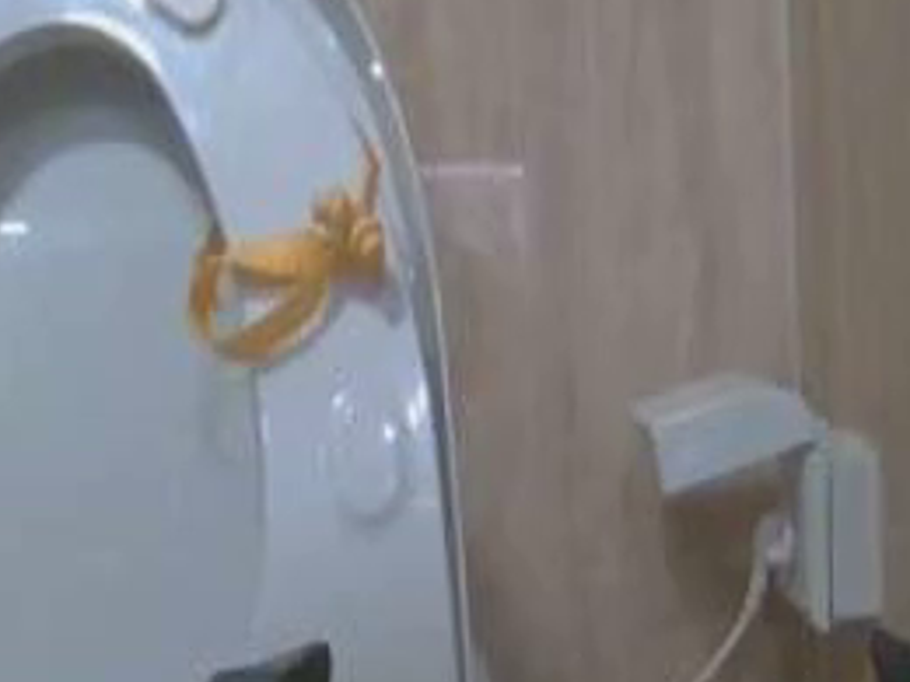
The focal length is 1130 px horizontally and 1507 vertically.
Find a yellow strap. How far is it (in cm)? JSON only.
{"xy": [337, 250], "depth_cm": 52.4}
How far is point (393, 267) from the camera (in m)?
0.525
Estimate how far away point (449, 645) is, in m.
0.472
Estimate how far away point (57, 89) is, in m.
0.576
